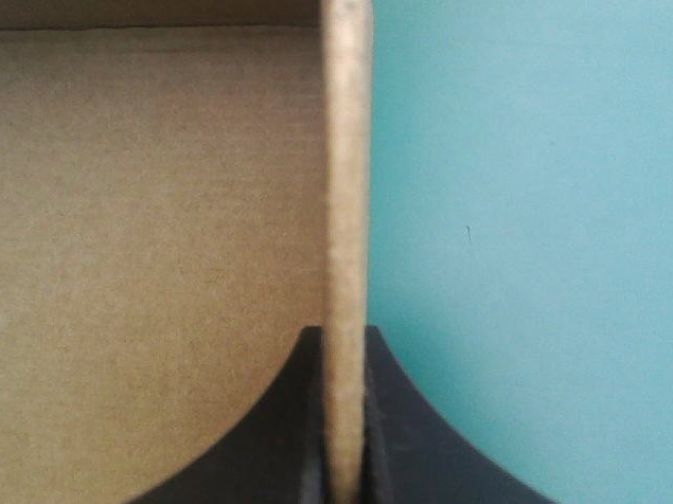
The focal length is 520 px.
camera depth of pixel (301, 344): 108 mm
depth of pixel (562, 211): 361 mm
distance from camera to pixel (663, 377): 319 mm
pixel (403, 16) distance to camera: 444 mm
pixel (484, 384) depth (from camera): 339 mm
